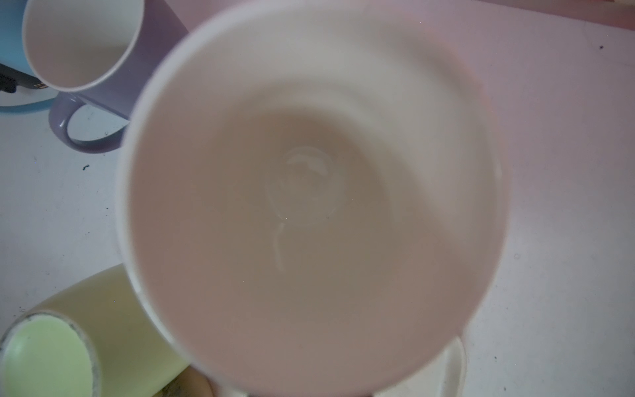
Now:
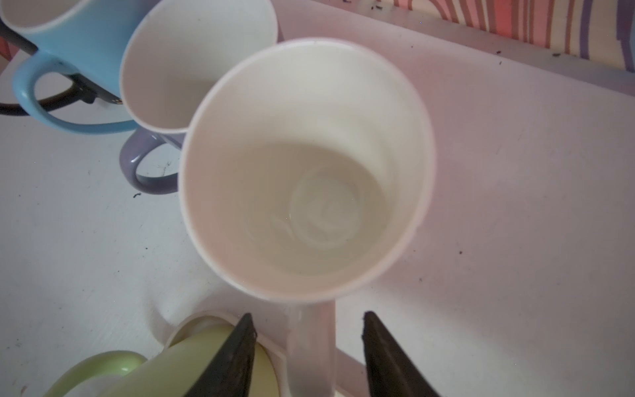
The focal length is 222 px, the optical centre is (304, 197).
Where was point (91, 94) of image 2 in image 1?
[11, 82]
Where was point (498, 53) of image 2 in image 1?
out of view
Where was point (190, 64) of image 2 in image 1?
[90, 31]
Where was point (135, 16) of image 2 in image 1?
out of view
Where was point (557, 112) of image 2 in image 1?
[407, 24]
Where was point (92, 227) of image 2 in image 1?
[53, 203]
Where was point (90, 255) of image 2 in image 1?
[60, 226]
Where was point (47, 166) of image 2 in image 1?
out of view
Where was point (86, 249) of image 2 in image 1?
[54, 222]
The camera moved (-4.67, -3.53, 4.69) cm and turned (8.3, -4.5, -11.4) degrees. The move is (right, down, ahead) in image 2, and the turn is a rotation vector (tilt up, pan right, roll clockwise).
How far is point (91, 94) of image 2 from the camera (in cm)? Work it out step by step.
In image 1: (11, 82)
Lens distortion: small
With the camera's turn undone = (11, 82) rotated by (-8.3, 4.5, 11.4) degrees = (93, 83)
Shift in y = 83 - 94 = -11 px
Pixels from centre = 83 - 197 = -114 px
Depth = (focal length * move down - pixels from centre * move ahead) / shift = (222 * (-3.53) - (-114) * 4.69) / (-11) = (-783.66 - (-534.66)) / (-11) = -249 / (-11) = 22.6 cm
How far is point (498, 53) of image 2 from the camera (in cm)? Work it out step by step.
In image 1: out of view, so can't triangulate
Depth by eye ~ 18.4 cm
